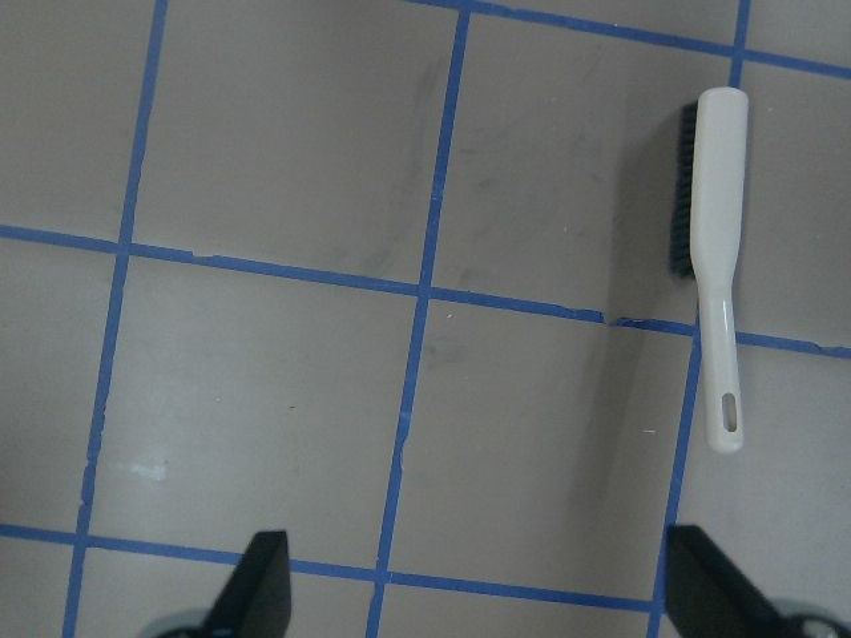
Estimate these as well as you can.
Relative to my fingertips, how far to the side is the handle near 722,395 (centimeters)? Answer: 20.4 centimeters to the right, roughly.
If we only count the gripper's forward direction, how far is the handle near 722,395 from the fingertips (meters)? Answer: That'd be 0.291 meters.
